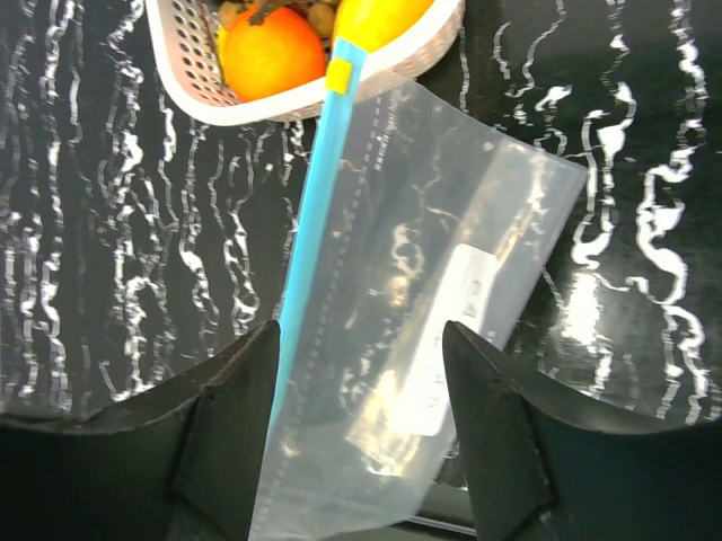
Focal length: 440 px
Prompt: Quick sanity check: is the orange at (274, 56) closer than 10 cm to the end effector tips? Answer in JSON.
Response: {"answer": false}

